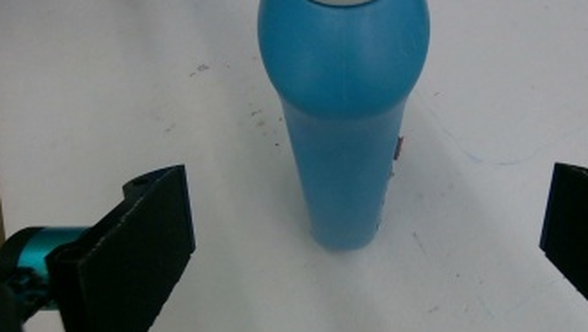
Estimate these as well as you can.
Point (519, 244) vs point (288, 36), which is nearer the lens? point (288, 36)
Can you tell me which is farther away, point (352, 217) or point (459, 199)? point (459, 199)
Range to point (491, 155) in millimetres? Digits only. 257
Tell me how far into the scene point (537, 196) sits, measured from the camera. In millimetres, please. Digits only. 241
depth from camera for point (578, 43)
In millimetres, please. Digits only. 293
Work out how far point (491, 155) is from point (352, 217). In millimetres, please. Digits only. 136
